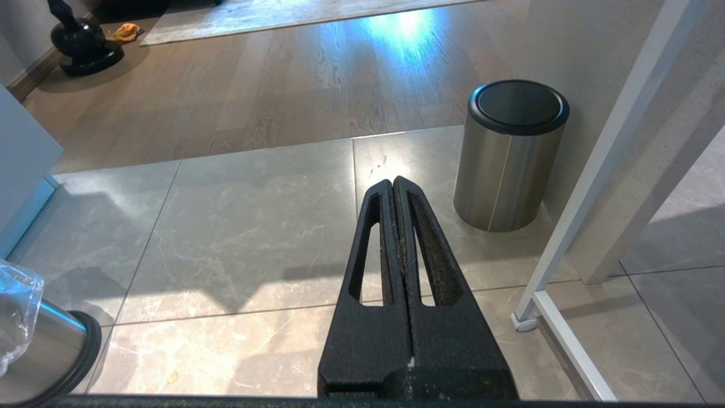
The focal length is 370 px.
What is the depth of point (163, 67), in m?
1.669
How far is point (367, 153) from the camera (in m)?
1.136
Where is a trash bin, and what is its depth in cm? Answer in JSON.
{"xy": [517, 108], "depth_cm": 76.3}
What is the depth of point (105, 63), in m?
1.710
